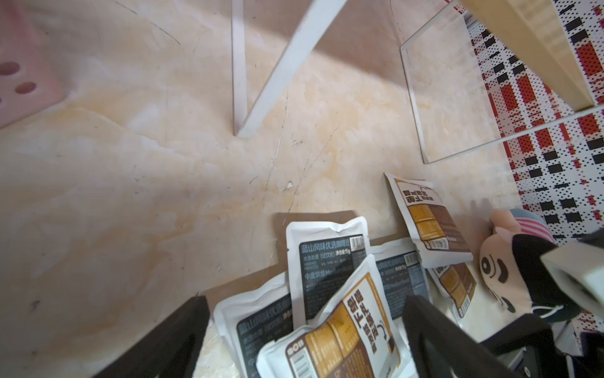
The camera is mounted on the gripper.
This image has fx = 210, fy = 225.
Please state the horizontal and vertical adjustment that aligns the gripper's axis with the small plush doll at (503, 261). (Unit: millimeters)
The alignment correction needed for the small plush doll at (503, 261) in the end effector's frame is 277 mm right and 133 mm down.
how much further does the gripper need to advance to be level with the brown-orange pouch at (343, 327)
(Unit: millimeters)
Only counting the approach direction, the brown-orange pouch at (343, 327) is forward of the fingertip plane by 35 mm.
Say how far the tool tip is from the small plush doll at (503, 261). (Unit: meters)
The separation between the fingertips and the small plush doll at (503, 261) measures 0.345 m.
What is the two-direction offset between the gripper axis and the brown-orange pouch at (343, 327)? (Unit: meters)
To center the brown-orange pouch at (343, 327) on the tool axis, the gripper moves 0.028 m right and 0.071 m down.
